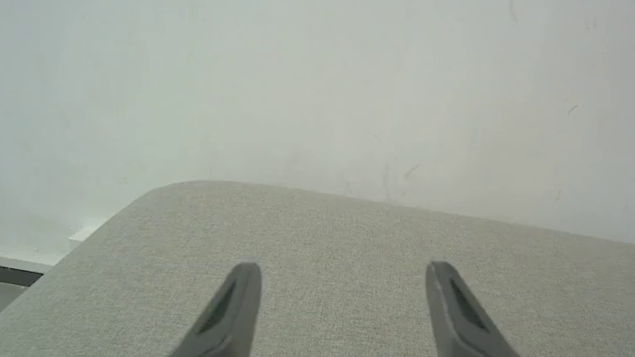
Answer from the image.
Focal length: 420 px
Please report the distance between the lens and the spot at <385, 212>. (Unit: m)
Close to 0.478 m.
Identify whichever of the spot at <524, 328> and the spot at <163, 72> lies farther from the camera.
The spot at <163, 72>, it's more distant.
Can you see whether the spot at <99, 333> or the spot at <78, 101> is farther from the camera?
The spot at <78, 101> sits farther back.
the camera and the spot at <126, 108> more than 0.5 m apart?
yes
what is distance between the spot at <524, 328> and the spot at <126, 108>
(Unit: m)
It's about 0.648 m.
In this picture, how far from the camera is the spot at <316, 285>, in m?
About 0.337 m.
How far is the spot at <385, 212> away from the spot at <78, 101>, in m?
About 0.535 m apart.
